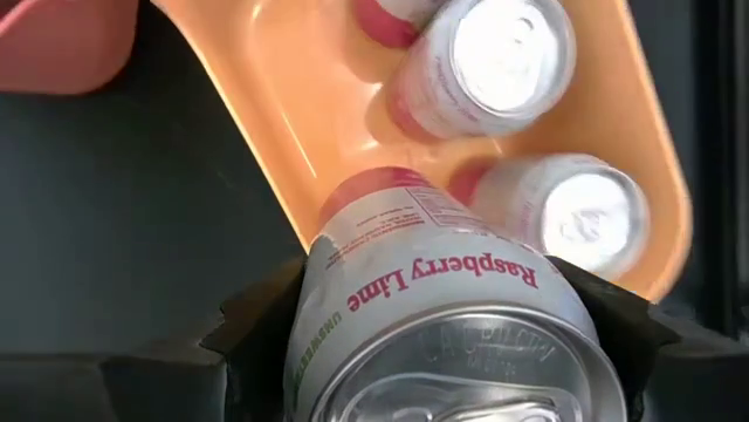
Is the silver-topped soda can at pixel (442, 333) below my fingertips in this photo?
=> yes
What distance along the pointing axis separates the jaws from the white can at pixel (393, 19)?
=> 0.133 m
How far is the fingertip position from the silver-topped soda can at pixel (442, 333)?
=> 0.049 m
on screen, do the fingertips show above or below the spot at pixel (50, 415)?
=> above
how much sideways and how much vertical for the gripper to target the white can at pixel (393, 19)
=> 0.002 m left, then 0.081 m up
